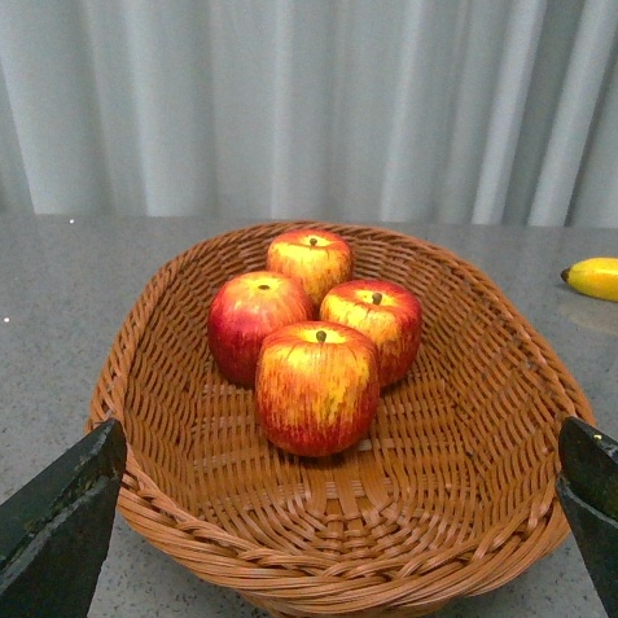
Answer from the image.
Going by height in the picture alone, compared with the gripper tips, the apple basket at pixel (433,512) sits lower.
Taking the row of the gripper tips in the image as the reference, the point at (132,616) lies below it.
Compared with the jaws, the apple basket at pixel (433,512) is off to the right.
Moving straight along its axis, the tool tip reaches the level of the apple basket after 9.2 centimetres.
